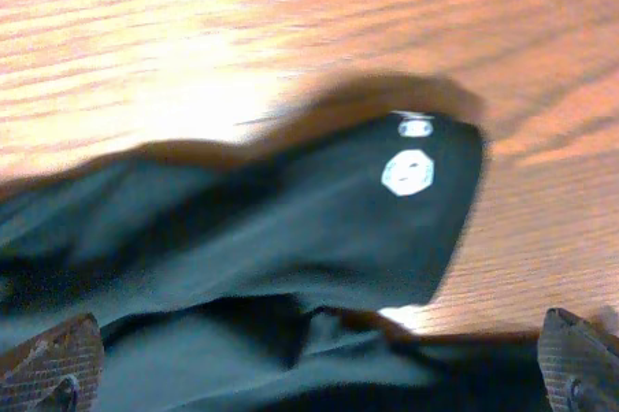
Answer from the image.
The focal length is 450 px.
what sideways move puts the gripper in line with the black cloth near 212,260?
left 4.5 centimeters
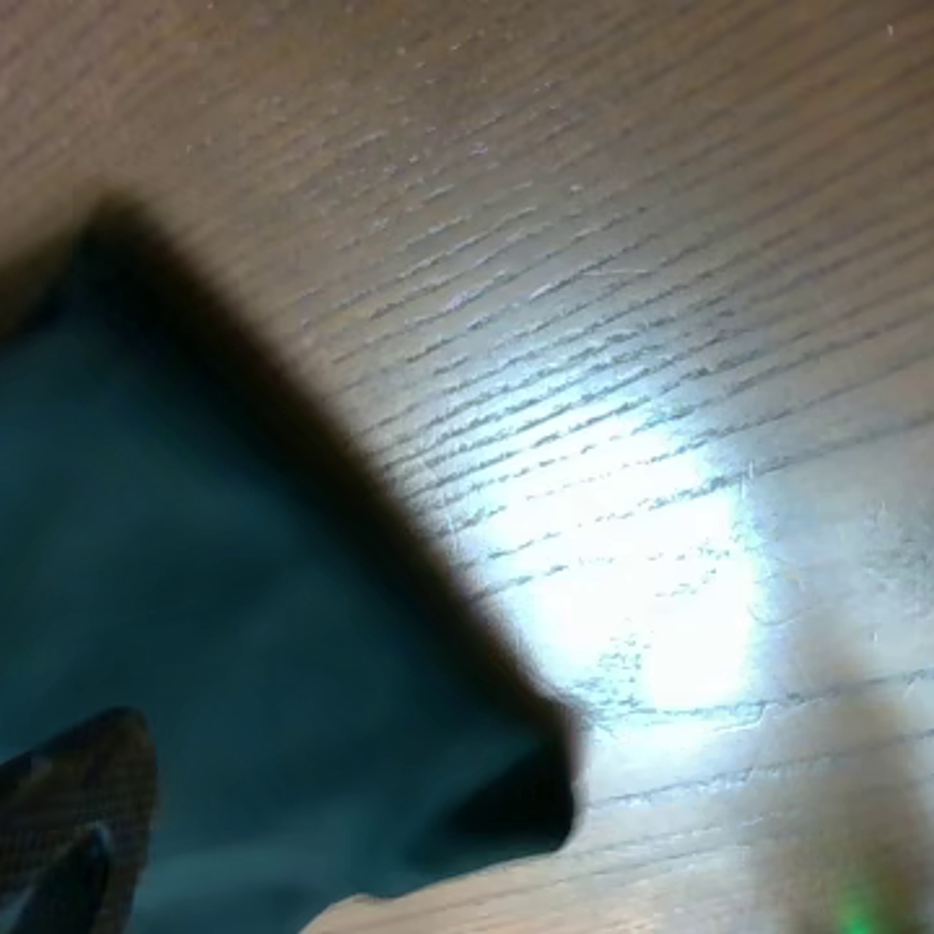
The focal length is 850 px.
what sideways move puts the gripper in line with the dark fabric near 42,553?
left 13.6 centimeters
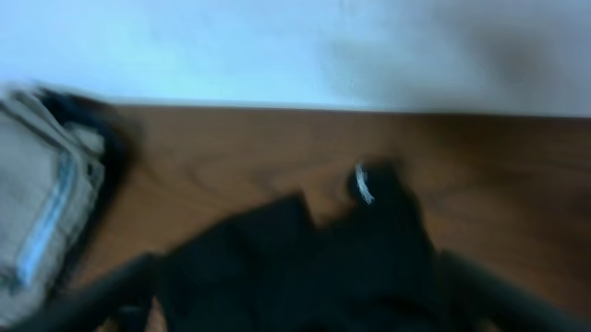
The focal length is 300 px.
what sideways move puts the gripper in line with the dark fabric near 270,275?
left 2.7 centimeters
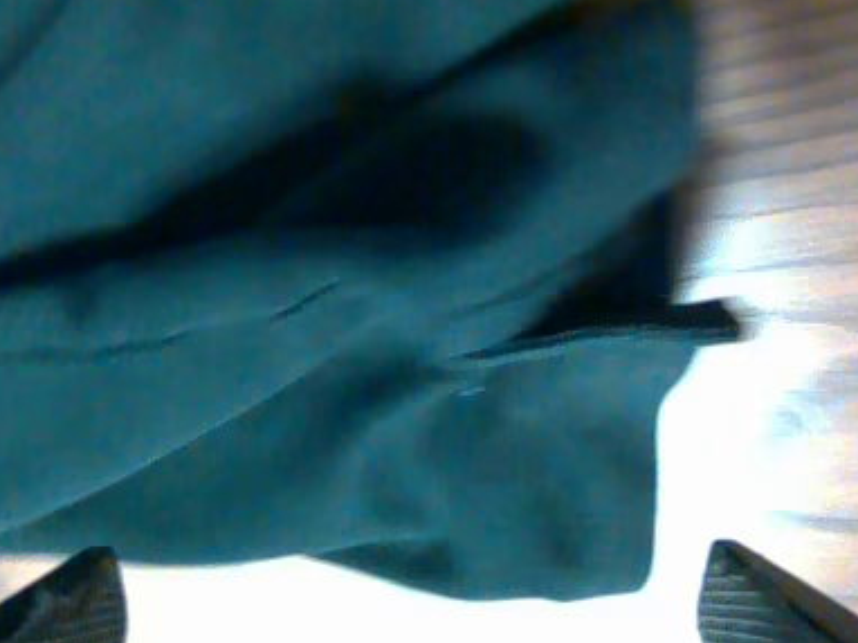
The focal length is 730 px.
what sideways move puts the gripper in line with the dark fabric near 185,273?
left 4.7 centimeters
